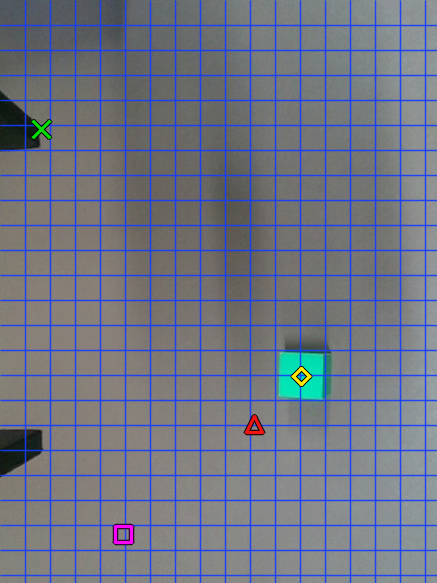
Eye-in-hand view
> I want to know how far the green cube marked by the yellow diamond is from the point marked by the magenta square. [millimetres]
254
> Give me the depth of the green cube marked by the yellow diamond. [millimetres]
373
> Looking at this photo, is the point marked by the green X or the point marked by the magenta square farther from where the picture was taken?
point marked by the green X
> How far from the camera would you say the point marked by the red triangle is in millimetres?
417
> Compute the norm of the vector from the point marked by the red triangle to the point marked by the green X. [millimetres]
412
